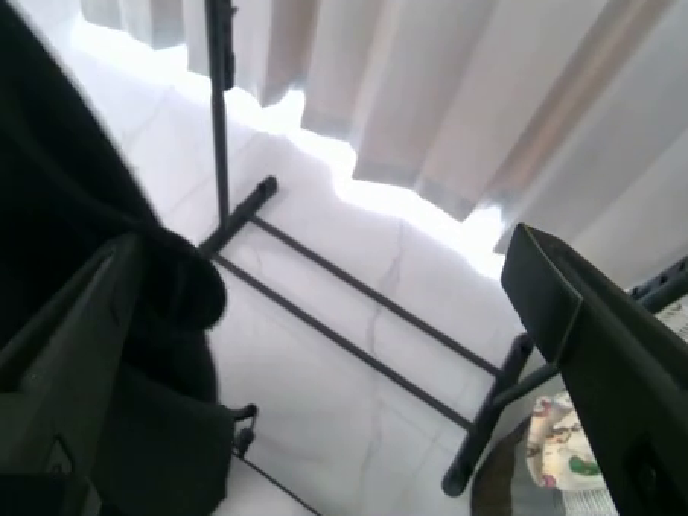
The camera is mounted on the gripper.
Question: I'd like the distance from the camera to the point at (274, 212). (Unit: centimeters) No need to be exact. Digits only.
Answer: 125

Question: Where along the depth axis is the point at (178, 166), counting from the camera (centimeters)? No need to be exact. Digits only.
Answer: 127

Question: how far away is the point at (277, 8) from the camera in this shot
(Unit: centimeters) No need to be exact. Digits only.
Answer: 113

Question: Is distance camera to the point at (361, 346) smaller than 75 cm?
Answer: no

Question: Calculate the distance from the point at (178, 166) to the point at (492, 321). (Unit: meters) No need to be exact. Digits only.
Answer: 0.88

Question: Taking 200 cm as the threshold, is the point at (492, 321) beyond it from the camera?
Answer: no

